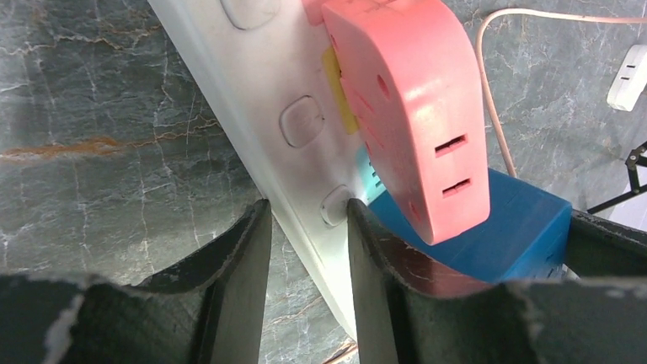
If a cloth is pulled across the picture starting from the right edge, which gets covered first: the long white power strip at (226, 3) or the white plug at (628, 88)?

the white plug

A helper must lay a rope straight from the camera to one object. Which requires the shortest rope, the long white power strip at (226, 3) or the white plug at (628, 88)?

the long white power strip

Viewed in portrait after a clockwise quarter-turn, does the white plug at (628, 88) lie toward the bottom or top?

bottom

